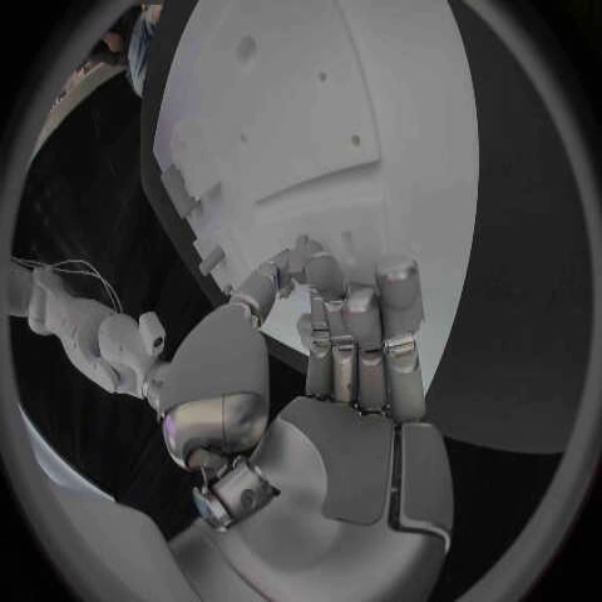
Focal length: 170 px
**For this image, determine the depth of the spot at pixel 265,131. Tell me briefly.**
In this image, the depth of the spot at pixel 265,131 is roughly 90 mm.

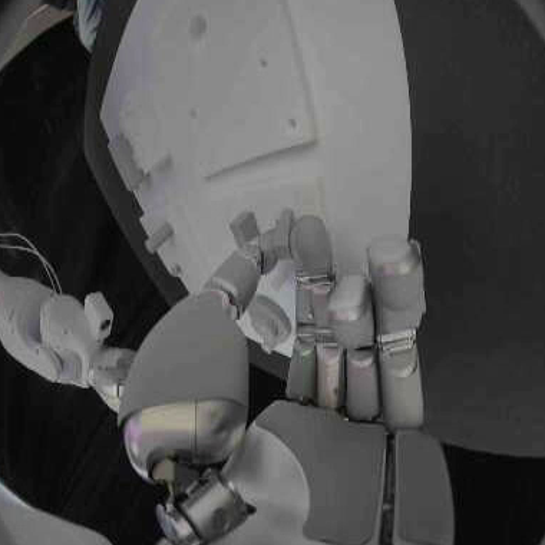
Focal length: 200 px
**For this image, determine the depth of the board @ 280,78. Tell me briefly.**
In this image, the depth of the board @ 280,78 is roughly 87 mm.

